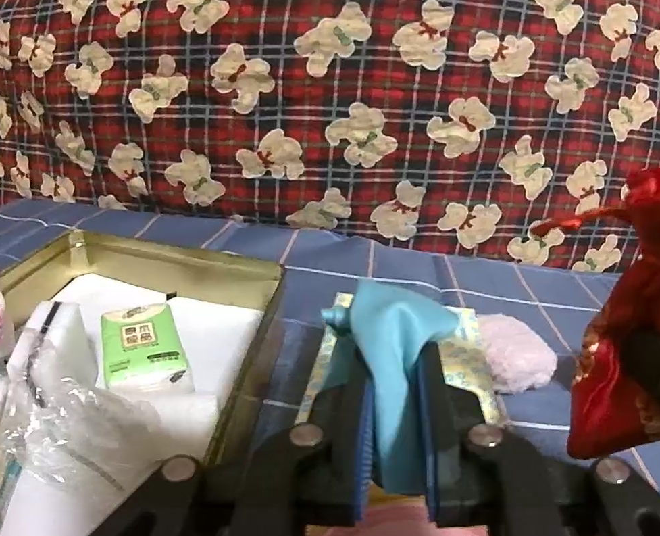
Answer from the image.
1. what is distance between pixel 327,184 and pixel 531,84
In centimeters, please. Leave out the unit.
25.8
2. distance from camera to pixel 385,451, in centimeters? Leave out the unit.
9.3
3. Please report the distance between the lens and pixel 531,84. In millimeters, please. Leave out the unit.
384
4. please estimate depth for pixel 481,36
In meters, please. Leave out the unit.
0.366
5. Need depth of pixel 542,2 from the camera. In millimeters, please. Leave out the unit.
340
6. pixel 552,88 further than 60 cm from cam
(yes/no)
No.
